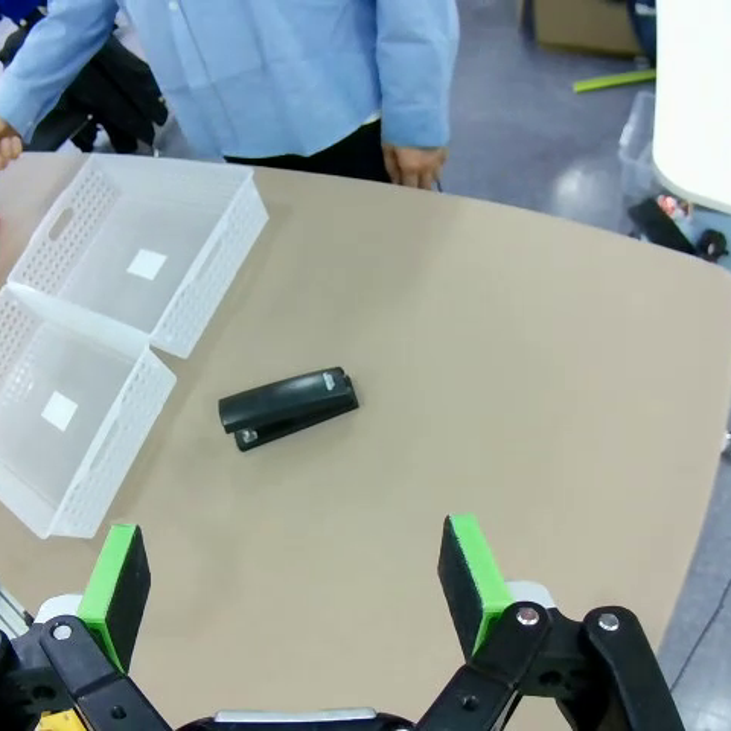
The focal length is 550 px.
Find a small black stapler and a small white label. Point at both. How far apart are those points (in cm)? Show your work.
Small black stapler: pixel (262, 414), depth ≈ 46.5 cm
Small white label: pixel (148, 262), depth ≈ 66.1 cm
Difference across the image ≈ 23.0 cm
Depth difference = 66.1 - 46.5 = 19.6 cm
Straight-line distance = √(difference across the image² + depth difference²) = √(23.0² + 19.6²) = 30.2 cm
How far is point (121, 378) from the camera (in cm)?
60.2
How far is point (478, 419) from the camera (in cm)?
44.3
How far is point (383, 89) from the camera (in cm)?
56.3
